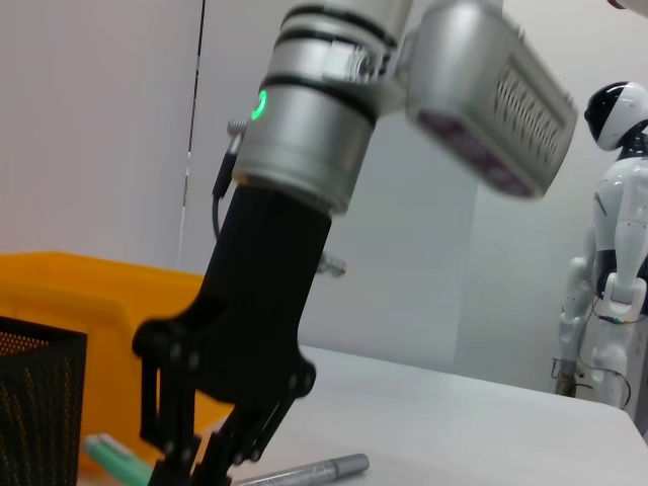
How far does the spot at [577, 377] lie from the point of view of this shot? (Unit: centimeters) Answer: 216.6 cm.
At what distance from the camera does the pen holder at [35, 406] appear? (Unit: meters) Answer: 0.298 m.
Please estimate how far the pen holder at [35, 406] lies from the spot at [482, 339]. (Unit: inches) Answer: 90.7 in.
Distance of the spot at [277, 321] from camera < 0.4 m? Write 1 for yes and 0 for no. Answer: 1
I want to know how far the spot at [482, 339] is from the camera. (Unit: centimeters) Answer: 244.3 cm.
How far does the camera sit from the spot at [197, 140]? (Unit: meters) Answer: 0.865 m.
